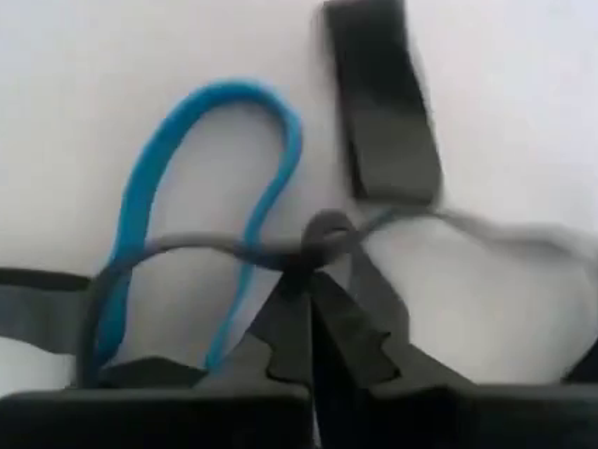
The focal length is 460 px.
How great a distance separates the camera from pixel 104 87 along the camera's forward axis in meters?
0.14

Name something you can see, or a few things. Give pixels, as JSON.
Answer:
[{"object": "short black band", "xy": [380, 90]}, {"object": "teal-blue band", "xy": [207, 200]}, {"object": "grey-black band", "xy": [214, 242]}]

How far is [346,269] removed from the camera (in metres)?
0.13

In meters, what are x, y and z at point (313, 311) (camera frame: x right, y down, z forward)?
(0.002, 0.016, 0.086)

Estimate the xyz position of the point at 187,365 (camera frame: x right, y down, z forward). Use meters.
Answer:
(-0.034, 0.043, 0.140)

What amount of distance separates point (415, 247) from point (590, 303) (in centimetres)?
4.4

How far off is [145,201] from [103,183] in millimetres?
18

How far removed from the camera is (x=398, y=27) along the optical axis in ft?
0.40

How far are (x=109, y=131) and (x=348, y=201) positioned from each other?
0.08 m

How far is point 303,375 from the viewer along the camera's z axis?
0.205 feet

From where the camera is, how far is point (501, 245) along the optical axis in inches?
4.87

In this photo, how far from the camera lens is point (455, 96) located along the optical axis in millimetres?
122

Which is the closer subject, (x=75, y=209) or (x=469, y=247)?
(x=469, y=247)

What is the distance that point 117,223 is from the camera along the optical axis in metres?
0.14

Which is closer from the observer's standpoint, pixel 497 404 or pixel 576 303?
pixel 497 404

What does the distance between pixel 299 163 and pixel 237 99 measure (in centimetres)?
2.6

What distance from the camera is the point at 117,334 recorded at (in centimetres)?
14.3

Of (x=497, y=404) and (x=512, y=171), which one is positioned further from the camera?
(x=512, y=171)
